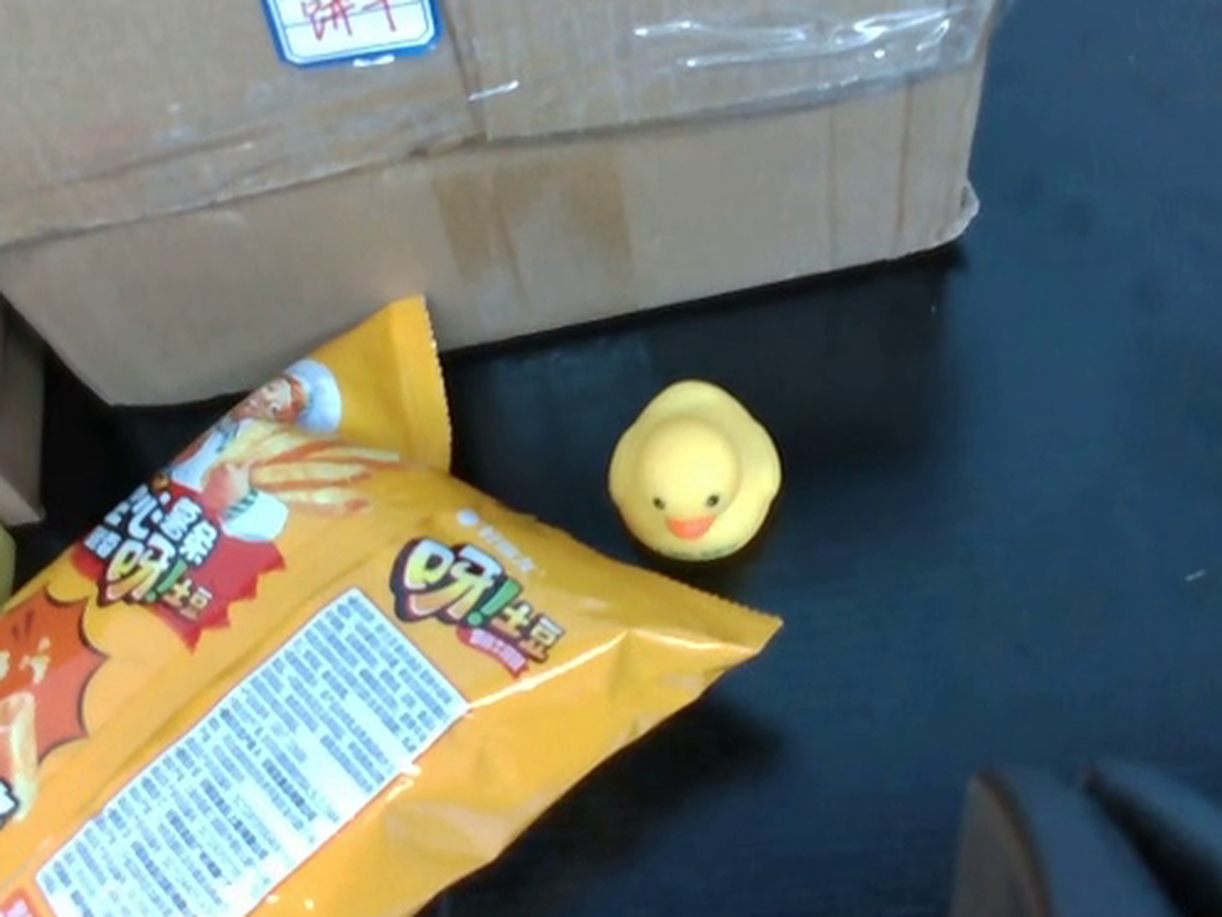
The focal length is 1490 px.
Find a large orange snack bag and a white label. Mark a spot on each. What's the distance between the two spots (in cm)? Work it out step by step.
Large orange snack bag: at (294, 693), depth ~ 35.6 cm
White label: at (186, 854), depth ~ 34.4 cm
Gap in the image plane ~ 4.2 cm
Depth gap = 35.6 - 34.4 = 1.2 cm
Total distance = sqrt(gap in the image plane**2 + depth gap**2) = sqrt(4.2**2 + 1.2**2) = 4.4 cm
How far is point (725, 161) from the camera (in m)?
0.41
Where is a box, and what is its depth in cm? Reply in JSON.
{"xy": [257, 72], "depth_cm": 35.6}
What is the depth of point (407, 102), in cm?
36.9
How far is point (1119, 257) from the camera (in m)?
0.45
